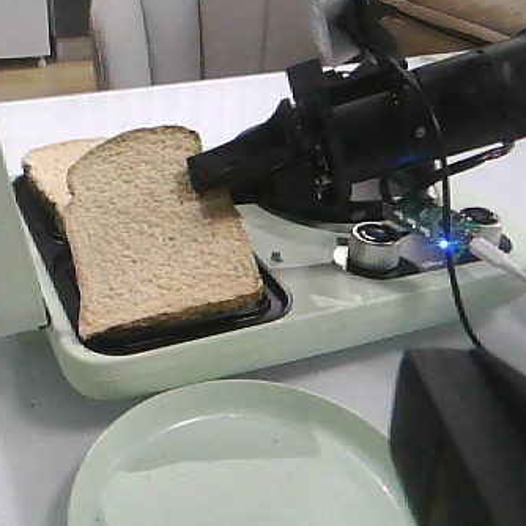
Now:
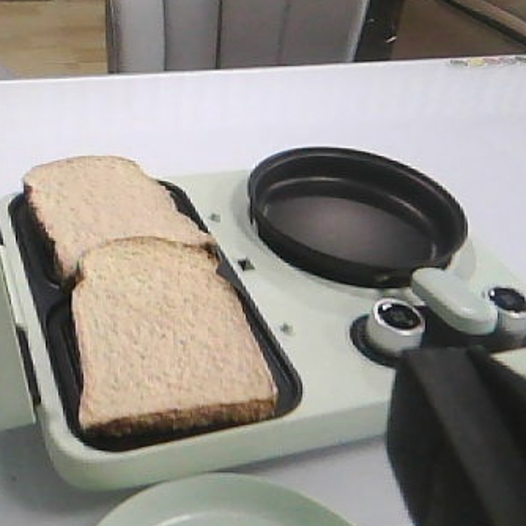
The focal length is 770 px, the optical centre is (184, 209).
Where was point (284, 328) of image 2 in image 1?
[272, 256]
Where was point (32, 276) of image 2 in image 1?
[36, 236]
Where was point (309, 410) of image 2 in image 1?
[298, 314]
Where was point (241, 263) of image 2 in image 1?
hidden
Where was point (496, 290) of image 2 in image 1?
[467, 210]
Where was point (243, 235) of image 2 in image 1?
hidden
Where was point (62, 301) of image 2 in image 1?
[65, 251]
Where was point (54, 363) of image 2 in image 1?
[62, 297]
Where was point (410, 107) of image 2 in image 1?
hidden
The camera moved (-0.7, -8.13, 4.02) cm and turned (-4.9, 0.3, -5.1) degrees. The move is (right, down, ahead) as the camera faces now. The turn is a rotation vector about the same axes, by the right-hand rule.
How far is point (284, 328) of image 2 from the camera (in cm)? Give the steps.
In image 1: (272, 256)
Lens distortion: small
Without the rotation = (272, 256) rotated by (4.9, -0.3, 5.1) degrees = (266, 198)
Disparity in y = 198 - 328 = -130 px
Pixels from centre = 198 - 209 = -11 px
Depth = (focal length * move down - pixels from centre * move ahead) / disparity = (770 * (-8.13) - (-11) * 4.02) / (-130) = (-6260.1 - (-44.22)) / (-130) = -6215.88 / (-130) = 47.8 cm
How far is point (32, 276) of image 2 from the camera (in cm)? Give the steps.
In image 1: (36, 236)
Lens distortion: small
Without the rotation = (36, 236) rotated by (4.9, -0.3, 5.1) degrees = (33, 157)
Disparity in y = 157 - 276 = -119 px
Pixels from centre = 157 - 209 = -52 px
Depth = (focal length * move down - pixels from centre * move ahead) / disparity = (770 * (-8.13) - (-52) * 4.02) / (-119) = (-6260.1 - (-209.04)) / (-119) = -6051.06 / (-119) = 50.8 cm
